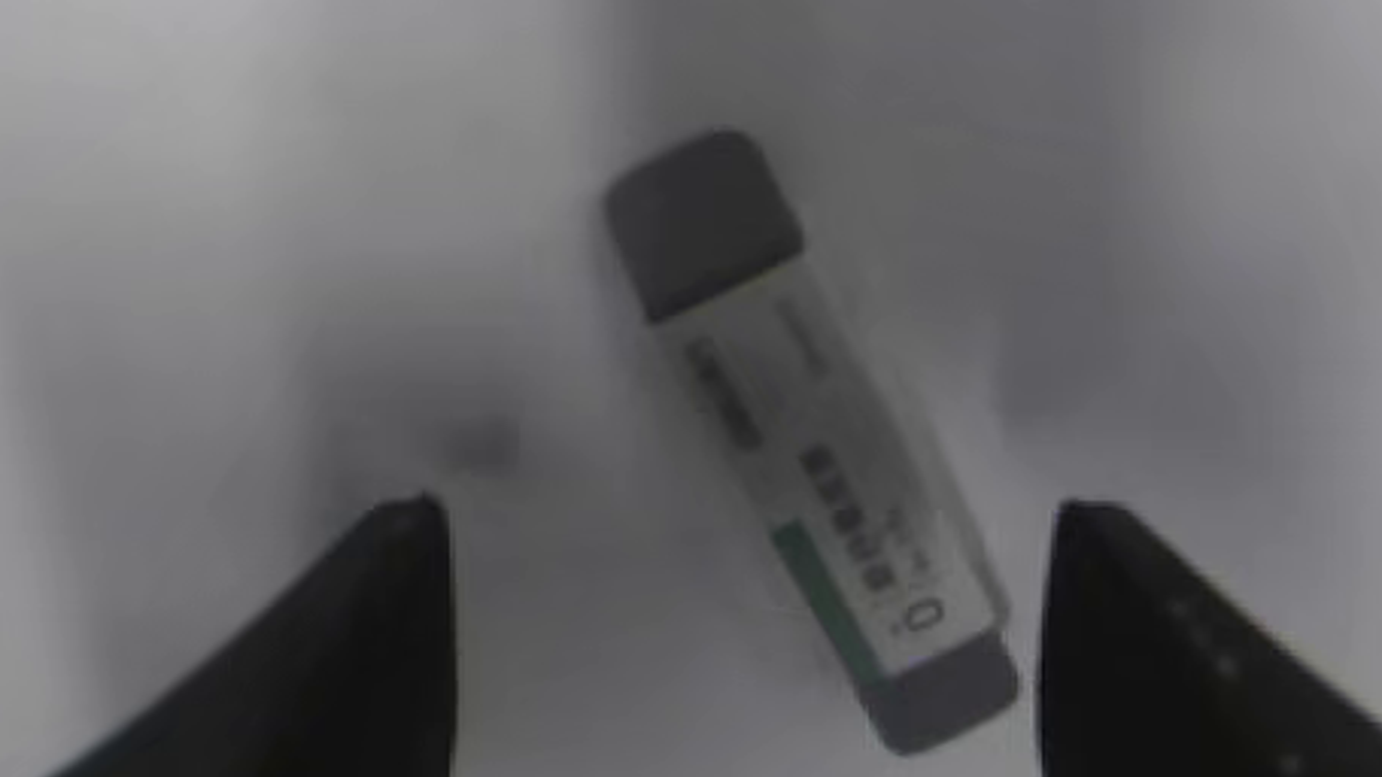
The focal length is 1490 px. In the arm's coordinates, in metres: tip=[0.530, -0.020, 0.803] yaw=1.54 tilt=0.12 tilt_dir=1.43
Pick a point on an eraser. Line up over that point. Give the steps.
Eraser: pixel (809, 438)
Going straight down, the gripper lands at: (717, 480)
Gap right in the picture ≈ 0.008 m
Gap up in the picture ≈ 0.003 m
Picture right, in the arm's axes = (cos(yaw), sin(yaw)) = (cos(1.54), sin(1.54)) = (0.031, 1.000)
Picture up, in the arm's axes = (-sin(yaw), cos(yaw)) = (-1.000, 0.031)
Move = gap right × picture right + gap up × picture up = 0.008 × (0.031, 1.000) + 0.003 × (-1.000, 0.031) = (-0.003, 0.008) m
Goal = tip + move = (0.530, -0.020) + (-0.003, 0.008) = (0.527, -0.012) m
Distance to move = √((-0.003)² + 0.008²) = 0.009 m
Lined up already (within 0.02 m)? 0.009 < 0.02, so yes
